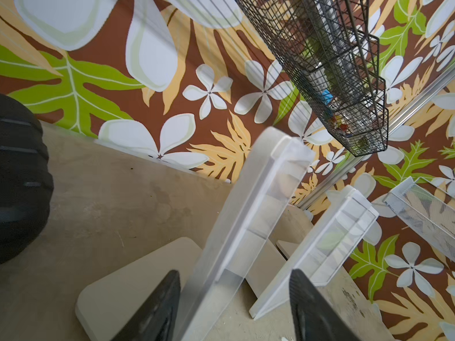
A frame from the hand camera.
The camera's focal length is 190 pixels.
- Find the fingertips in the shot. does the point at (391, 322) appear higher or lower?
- lower
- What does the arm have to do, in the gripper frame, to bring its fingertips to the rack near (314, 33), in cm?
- 14.7 centimeters to the right, 14.0 centimeters up, 37.7 centimeters forward
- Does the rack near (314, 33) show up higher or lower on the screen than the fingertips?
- higher
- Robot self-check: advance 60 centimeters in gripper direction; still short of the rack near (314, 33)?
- no
